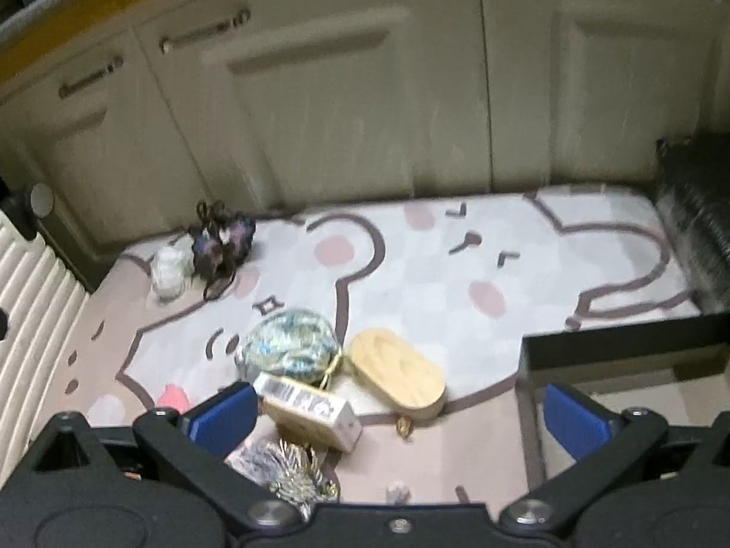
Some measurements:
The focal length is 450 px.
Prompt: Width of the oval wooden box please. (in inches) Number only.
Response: 1.8

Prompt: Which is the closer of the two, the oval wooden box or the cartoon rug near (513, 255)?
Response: oval wooden box

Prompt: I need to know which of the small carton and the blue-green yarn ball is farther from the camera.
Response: blue-green yarn ball

